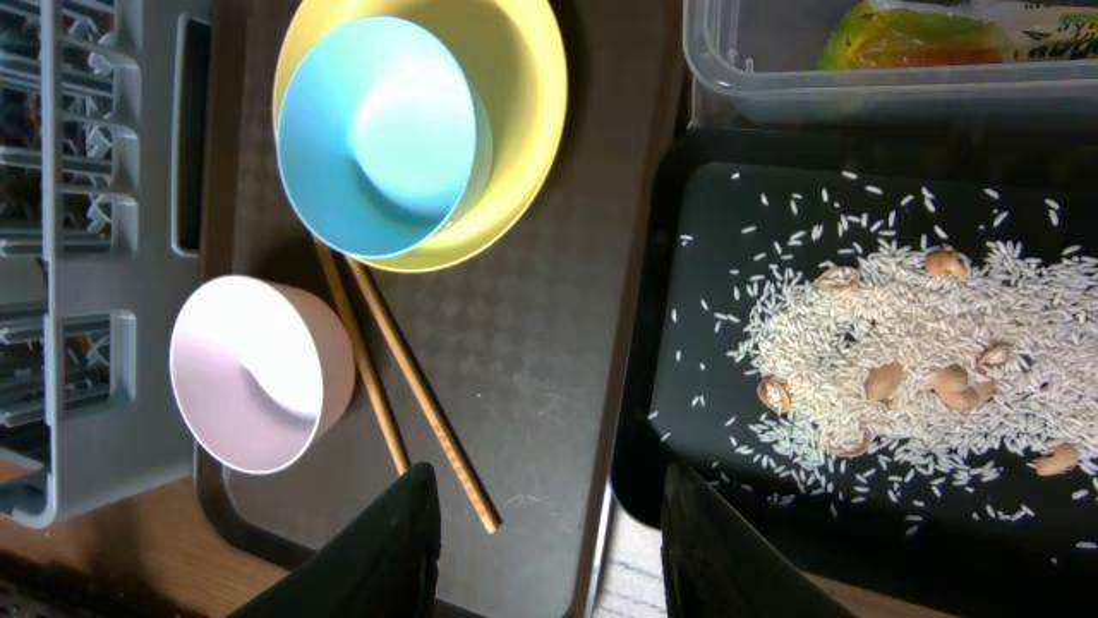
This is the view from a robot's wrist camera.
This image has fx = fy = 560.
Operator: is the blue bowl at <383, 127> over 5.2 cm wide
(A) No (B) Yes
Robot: B
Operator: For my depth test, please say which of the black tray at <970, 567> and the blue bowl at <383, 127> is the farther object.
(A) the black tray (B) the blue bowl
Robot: B
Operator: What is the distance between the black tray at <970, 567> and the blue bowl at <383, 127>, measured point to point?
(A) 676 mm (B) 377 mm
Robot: B
